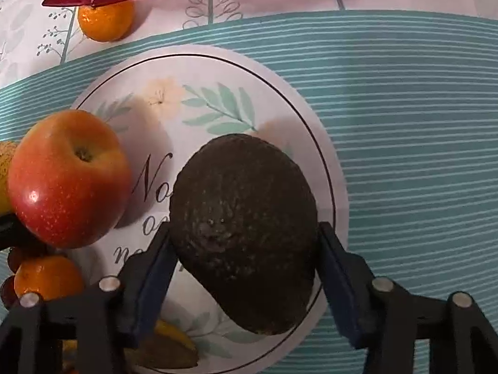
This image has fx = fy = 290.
(1) what depth is the white plate at
I need it in centimetres. A rough figure will do.
Solution: Approximately 16 centimetres.
(2) In the real world, how wide is the dark avocado, in centimetres? A rough figure will do.
Solution: Approximately 5 centimetres.
